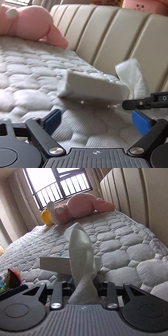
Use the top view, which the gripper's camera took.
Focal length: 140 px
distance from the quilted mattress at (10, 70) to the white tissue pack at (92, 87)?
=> roughly 22.0 centimeters
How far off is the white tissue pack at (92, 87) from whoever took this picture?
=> The depth is 23.9 centimeters.
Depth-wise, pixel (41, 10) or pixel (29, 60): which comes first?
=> The nearer one is pixel (29, 60).
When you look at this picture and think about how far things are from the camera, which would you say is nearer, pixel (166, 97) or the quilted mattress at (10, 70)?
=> Looks like pixel (166, 97).
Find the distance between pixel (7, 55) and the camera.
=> The depth is 40.1 centimeters.
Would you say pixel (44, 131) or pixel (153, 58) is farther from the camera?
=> Pixel (153, 58) is further.
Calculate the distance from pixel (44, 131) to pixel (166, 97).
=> About 17.4 centimeters apart.
